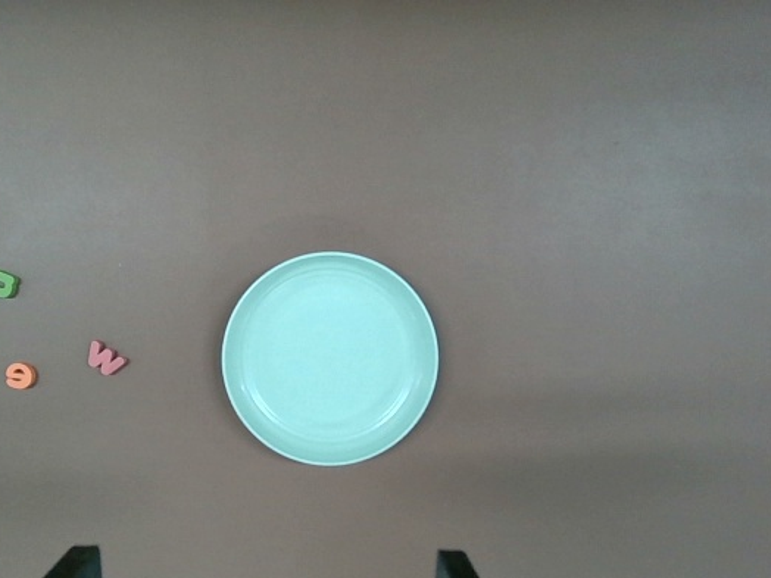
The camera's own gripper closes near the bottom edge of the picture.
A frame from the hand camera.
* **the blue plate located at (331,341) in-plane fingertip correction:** 34 mm right, then 28 mm up
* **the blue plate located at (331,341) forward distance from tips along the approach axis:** 384 mm
